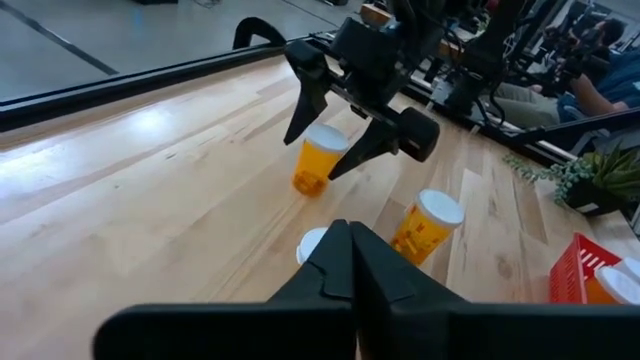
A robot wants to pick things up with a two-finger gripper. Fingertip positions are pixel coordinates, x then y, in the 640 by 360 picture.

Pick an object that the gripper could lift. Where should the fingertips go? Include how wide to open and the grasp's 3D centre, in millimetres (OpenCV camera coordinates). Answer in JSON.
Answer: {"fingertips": [[397, 205], [455, 247]], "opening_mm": 68, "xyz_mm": [103, 43, 320]}

